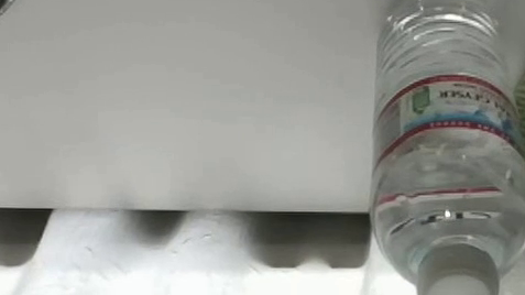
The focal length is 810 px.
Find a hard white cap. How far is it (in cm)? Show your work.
Position in the image: (456, 284)
Edge pixels: (417, 285), (498, 285)
Size in pixels = 498 - 417 = 81 px
Real size ≈ 2.6 cm
Distance = focal length · real size / size in pixels = 810 · 2.6 / 81 = 26.0 cm
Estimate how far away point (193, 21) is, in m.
0.414
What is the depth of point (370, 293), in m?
0.472
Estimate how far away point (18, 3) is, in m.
0.412
